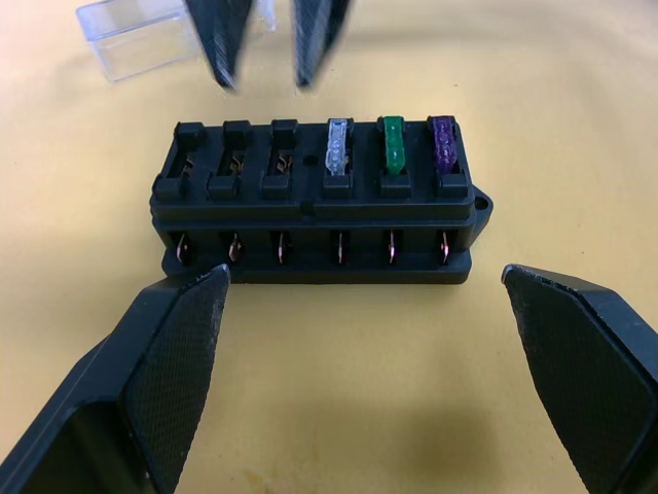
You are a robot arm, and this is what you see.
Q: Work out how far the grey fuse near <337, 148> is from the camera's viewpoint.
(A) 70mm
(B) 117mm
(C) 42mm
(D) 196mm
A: B
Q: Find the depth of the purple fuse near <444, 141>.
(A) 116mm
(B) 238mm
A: A
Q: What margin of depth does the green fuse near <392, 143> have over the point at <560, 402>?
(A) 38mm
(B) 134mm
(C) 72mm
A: A
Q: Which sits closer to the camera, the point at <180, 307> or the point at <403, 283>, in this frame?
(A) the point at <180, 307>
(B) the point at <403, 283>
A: A
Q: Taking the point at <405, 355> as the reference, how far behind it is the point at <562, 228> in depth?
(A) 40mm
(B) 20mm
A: B
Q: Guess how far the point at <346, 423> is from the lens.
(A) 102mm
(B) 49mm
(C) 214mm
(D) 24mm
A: A
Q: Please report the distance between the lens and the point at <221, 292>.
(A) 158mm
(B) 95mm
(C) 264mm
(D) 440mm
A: B
